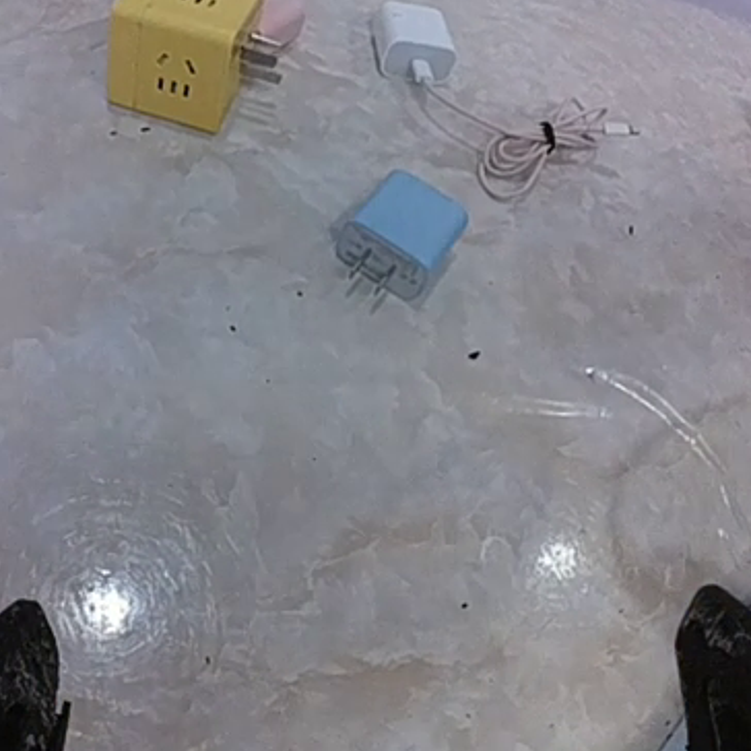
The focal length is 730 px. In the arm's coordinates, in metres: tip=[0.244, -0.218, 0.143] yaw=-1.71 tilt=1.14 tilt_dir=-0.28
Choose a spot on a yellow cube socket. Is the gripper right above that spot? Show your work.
Yellow cube socket: at (186, 17)
Going straight down, the gripper lands at: (240, 708)
Offset right in the image: about -0.053 m
Offset up in the image: about 0.257 m
Image right, in the arm's axes = (cos(yaw), sin(yaw)) = (cos(-1.71), sin(-1.71)) = (-0.139, -0.990)
Image up, in the arm's axes = (-sin(yaw), cos(yaw)) = (0.990, -0.139)
Move = offset right * image right + offset up * image up = -0.053 * (-0.139, -0.990) + 0.257 * (0.990, -0.139) = (0.262, 0.017) m
Goal = tip + move = (0.244, -0.218) + (0.262, 0.017) = (0.506, -0.201) m
Distance to move = sqrt(0.262^2 + 0.017^2) = 0.263 m
Lined up (within 0.02 m)? 0.263 >= 0.02, so no
